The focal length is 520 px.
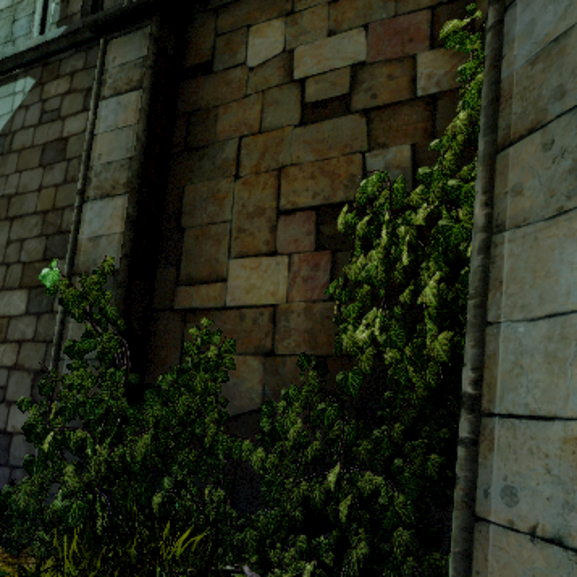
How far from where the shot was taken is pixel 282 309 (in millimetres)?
4370

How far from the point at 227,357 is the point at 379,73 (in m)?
2.84

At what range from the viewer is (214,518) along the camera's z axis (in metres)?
3.74

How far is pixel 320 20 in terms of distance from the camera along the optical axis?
511 cm

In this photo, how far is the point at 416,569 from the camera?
3155mm

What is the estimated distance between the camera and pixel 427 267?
3.63 metres

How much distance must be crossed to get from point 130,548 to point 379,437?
1776 millimetres

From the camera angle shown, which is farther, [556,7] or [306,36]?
[306,36]

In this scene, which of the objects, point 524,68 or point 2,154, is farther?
point 2,154

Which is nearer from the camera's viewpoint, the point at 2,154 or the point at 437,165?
the point at 437,165

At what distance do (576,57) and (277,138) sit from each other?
3060 millimetres

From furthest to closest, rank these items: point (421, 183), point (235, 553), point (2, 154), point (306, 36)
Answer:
point (2, 154), point (306, 36), point (421, 183), point (235, 553)

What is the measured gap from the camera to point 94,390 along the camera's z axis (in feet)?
14.1

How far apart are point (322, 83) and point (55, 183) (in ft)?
11.0

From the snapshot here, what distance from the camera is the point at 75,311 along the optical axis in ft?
13.7

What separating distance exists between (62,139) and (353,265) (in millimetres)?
4232

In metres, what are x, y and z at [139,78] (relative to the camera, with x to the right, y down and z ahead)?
(-1.50, -2.10, 5.12)

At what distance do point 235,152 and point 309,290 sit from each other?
66.5 inches

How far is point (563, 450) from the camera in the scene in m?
1.82

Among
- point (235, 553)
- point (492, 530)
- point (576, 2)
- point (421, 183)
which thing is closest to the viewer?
point (492, 530)

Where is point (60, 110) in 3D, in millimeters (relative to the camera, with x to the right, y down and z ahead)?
(-2883, -2234, 6357)

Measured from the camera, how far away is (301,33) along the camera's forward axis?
5.16m

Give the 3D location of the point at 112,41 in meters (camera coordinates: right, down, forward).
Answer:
(-1.90, -2.64, 5.45)
